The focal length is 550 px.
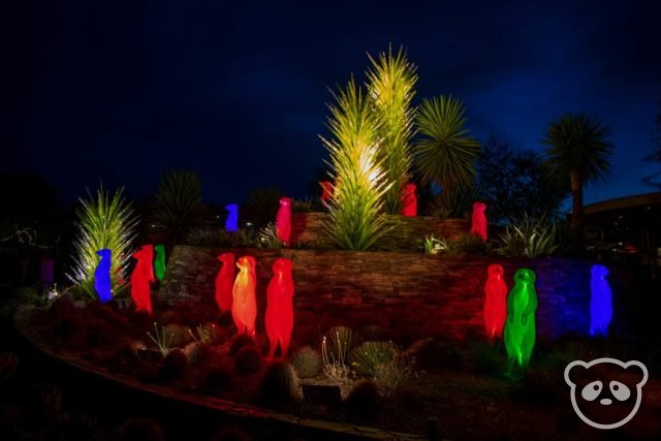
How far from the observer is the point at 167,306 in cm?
1007

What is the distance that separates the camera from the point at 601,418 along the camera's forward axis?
495 centimetres

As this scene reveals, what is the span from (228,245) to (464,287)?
4.57 meters

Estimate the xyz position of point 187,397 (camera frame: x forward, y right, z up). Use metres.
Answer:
(4.98, -1.29, -1.59)

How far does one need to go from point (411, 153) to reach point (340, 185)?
4.05 metres

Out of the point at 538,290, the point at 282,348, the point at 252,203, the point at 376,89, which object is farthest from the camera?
the point at 252,203

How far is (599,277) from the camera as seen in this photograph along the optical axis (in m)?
7.79

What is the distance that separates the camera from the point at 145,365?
598cm

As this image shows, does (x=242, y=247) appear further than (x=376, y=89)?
No

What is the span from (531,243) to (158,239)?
471 inches

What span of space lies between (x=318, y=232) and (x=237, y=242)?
1704 millimetres

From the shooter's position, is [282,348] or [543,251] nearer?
[282,348]

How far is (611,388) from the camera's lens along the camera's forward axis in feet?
18.3

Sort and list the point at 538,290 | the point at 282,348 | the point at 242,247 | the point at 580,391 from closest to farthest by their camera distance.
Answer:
1. the point at 580,391
2. the point at 282,348
3. the point at 538,290
4. the point at 242,247

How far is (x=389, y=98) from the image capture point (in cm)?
1201

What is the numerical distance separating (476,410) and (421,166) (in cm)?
915

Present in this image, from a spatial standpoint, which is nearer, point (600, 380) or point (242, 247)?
point (600, 380)

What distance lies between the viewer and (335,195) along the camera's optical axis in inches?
390

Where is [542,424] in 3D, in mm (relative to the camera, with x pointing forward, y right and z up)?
(4777, 1835, -1768)

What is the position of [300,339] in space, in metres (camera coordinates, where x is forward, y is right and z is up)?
(7.12, -0.39, -1.53)

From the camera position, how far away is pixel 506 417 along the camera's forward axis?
492 cm

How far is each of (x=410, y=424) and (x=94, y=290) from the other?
9.56 meters

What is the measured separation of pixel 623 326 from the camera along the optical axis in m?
9.08
